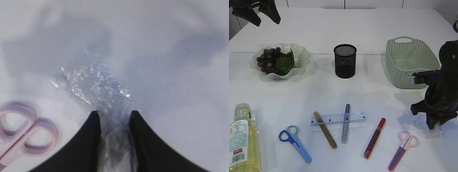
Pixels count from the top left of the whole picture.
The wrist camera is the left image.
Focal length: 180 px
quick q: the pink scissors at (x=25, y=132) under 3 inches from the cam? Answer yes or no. no
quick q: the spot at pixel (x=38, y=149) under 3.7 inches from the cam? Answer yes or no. no
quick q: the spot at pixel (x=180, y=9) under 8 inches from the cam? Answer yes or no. yes
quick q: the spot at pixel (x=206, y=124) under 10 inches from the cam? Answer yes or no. yes
